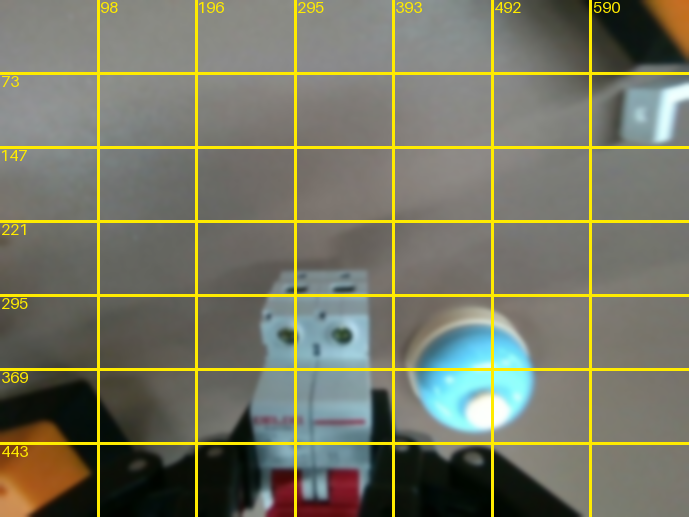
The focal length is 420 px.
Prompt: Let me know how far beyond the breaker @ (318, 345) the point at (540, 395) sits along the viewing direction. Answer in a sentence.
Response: The distance from the camera to the point at (540, 395) exceeds that to the breaker @ (318, 345) by 0.106 m.

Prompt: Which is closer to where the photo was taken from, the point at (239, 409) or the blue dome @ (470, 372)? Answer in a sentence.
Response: For the point at (239, 409) versus the blue dome @ (470, 372), closer to the camera is the blue dome @ (470, 372).

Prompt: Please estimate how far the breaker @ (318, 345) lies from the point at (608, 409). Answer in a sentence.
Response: distance from the breaker @ (318, 345) to the point at (608, 409) is roughly 0.212 m

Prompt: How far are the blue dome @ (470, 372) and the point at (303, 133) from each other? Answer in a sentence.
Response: In the real scene, the blue dome @ (470, 372) and the point at (303, 133) are separated by 0.135 m, point to point.

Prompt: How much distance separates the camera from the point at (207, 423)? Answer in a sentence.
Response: The distance between the lens and the point at (207, 423) is 0.254 m.

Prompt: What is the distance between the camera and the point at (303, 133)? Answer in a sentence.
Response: The point at (303, 133) has a depth from the camera of 0.184 m.

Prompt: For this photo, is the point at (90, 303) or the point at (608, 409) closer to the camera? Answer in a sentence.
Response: Comparing how far the point at (90, 303) and the point at (608, 409) are from the camera, the nearer is the point at (90, 303).

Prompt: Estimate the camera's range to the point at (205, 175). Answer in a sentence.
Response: Seen from the camera, the point at (205, 175) lies at a depth of 0.192 m.

